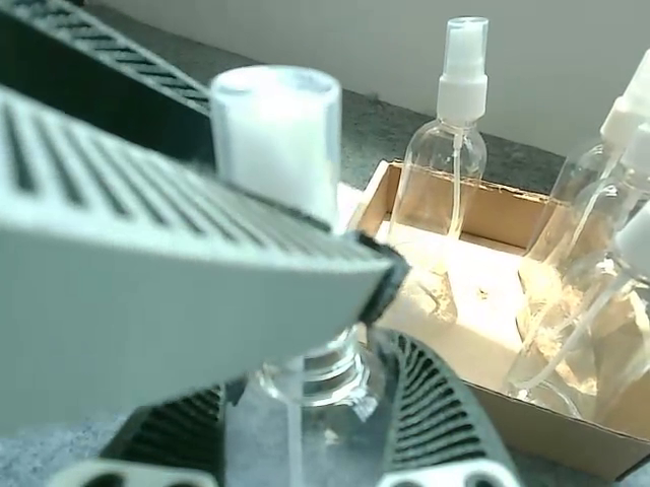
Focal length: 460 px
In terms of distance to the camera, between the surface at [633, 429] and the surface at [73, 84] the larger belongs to the surface at [633, 429].
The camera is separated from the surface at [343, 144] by 16.2in.
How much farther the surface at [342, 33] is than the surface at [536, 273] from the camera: 7.3in.
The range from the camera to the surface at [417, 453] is 3.2in.
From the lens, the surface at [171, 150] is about 3.4in away.
